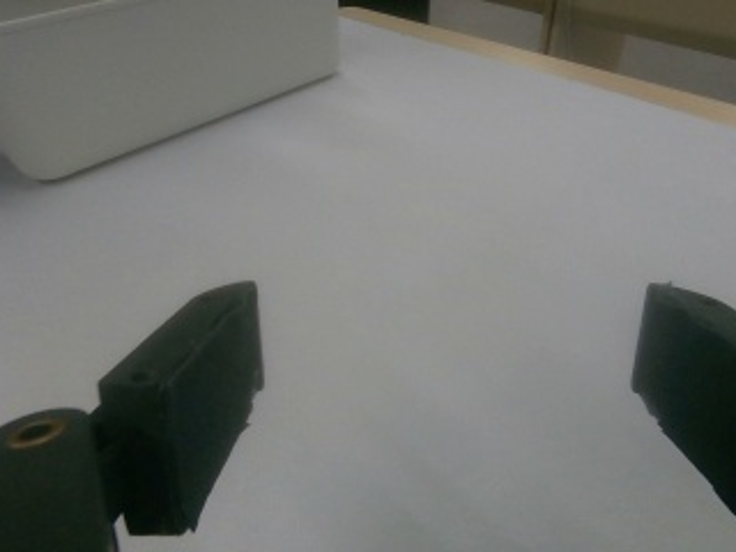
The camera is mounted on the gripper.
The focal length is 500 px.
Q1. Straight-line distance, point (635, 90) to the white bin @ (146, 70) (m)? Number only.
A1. 0.415

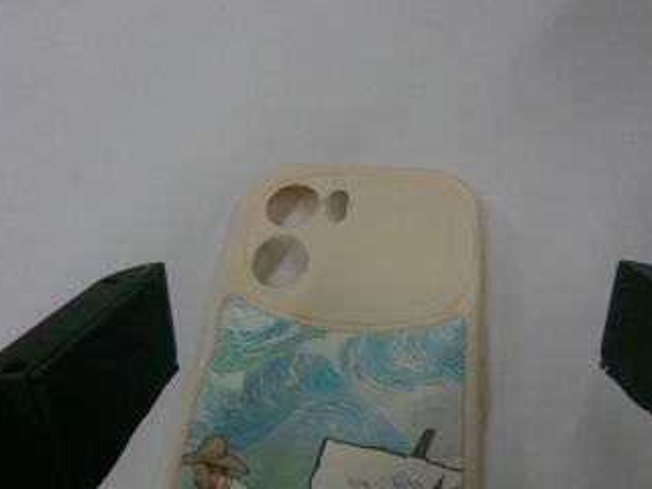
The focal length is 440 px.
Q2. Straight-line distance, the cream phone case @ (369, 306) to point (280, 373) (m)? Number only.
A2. 0.032

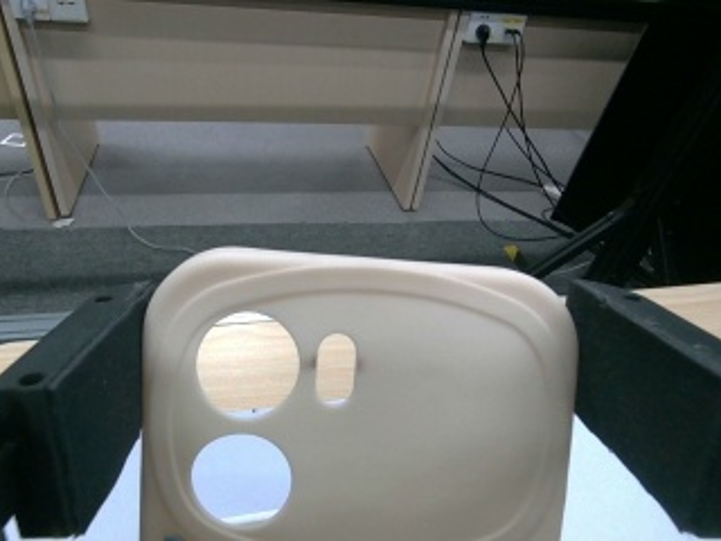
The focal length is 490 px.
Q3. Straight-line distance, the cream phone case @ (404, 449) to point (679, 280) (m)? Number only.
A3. 1.512

